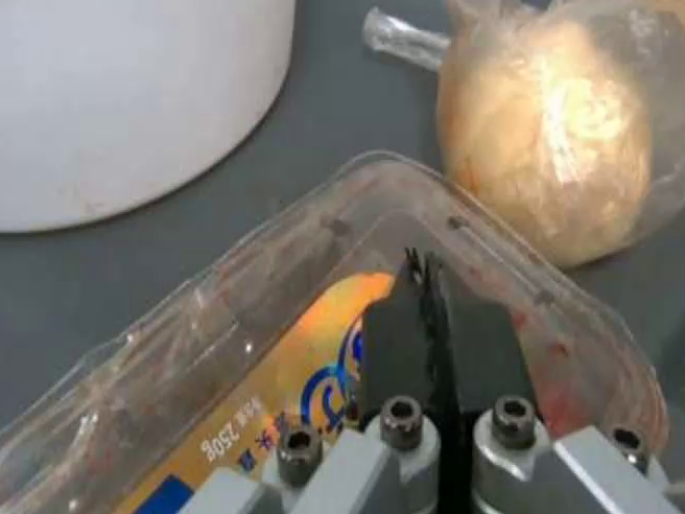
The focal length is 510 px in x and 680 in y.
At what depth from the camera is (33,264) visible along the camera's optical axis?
181 mm

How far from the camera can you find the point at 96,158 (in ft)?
0.603

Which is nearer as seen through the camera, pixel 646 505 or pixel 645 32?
pixel 646 505

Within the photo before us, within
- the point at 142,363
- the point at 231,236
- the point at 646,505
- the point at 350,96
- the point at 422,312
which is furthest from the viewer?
the point at 350,96

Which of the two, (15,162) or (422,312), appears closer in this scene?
(422,312)

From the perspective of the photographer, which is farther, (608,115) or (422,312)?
(608,115)

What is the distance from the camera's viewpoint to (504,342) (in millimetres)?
109

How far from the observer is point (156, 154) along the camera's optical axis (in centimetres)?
19.7

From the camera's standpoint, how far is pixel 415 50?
252mm

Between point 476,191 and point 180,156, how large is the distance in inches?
4.50

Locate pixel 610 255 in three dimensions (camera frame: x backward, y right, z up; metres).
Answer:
(-0.185, 0.101, 0.000)

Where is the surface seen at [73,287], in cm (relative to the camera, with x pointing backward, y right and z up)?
(-17.5, -8.9, -0.8)

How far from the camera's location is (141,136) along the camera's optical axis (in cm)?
19.0

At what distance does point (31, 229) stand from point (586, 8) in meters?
0.204

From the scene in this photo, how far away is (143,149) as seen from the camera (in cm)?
19.3

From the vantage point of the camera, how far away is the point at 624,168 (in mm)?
161

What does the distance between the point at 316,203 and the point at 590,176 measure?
0.095 meters

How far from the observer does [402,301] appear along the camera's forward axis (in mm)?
123

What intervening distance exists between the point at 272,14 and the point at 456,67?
79 millimetres

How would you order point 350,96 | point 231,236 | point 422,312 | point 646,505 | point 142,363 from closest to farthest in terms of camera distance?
point 646,505 < point 422,312 < point 142,363 < point 231,236 < point 350,96

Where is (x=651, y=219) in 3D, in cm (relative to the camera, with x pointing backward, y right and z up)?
(-17.2, 10.9, 1.0)

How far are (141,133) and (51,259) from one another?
4.4 cm

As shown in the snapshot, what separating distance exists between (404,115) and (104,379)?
14.6 cm
